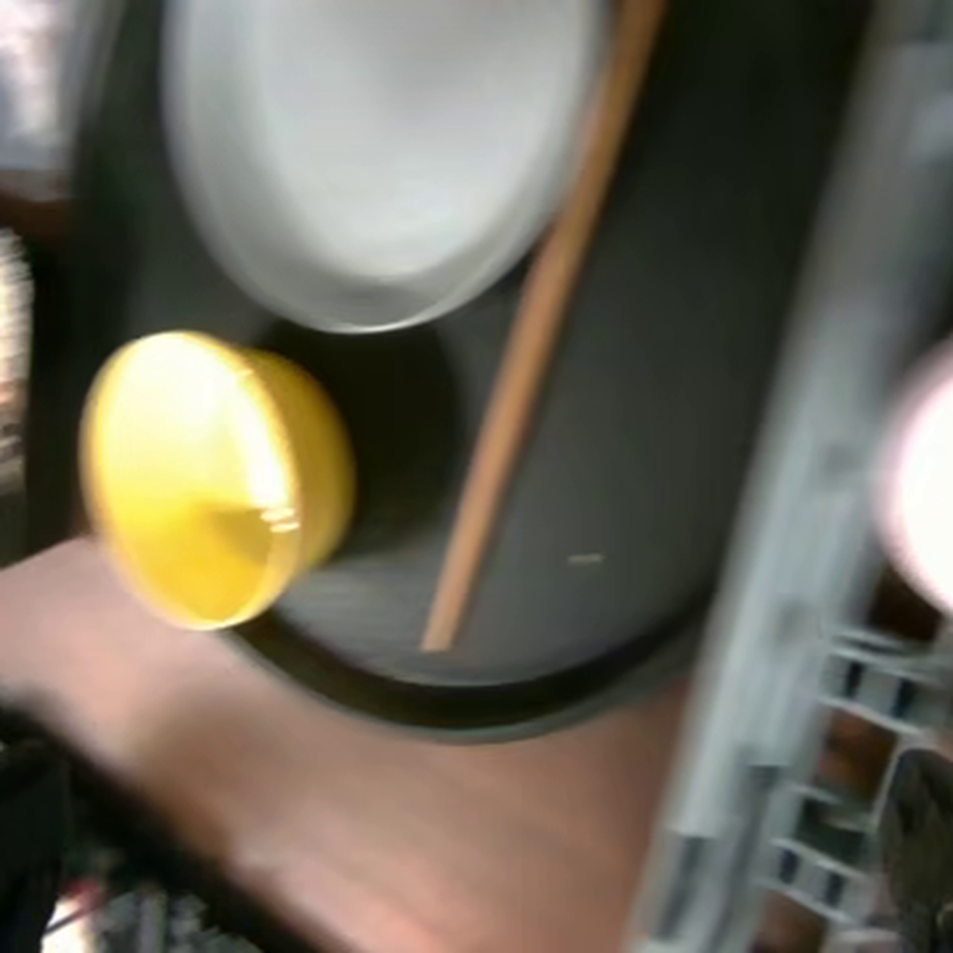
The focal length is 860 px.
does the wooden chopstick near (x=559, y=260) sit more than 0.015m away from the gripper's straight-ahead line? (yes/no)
Yes.

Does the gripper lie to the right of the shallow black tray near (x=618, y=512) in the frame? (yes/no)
No.

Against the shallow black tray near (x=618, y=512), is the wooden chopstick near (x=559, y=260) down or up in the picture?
Up.

